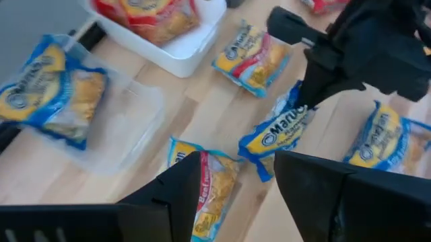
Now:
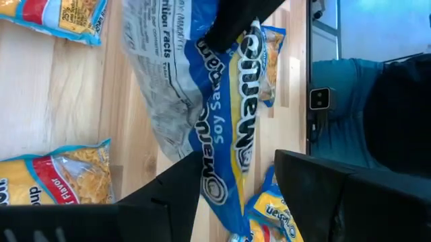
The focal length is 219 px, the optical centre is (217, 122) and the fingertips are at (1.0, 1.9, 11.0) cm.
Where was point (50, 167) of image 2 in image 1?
[206, 158]
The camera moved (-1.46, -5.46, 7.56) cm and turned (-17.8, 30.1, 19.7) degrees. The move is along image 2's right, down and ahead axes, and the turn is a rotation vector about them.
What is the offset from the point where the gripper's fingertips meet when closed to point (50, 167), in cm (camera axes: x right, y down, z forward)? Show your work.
Match in image 1: (206, 158)
Lens distortion: small
Corrected for the turn = (206, 158) rotated by (17.8, -30.1, -19.7) degrees = (81, 114)
Parallax in y = 114 - 167 = -53 px
Pixels from centre = 114 - 122 = -8 px
Depth = (focal length * move down - pixels from centre * move ahead) / parallax = (219 * (-5.46) - (-8) * 7.56) / (-53) = (-1195.74 - (-60.48)) / (-53) = -1135.26 / (-53) = 21.4 cm
Right of the camera ≈ -16.5 cm
Down from the camera ≈ 4.4 cm
From the fingertips = (right, down, depth) - fingertips = (-16.5, 4.4, 21.4) - (1.0, 1.9, 11.0) = (-17.5, 2.5, 10.4) cm
Would closing now pinch that exact spot? no
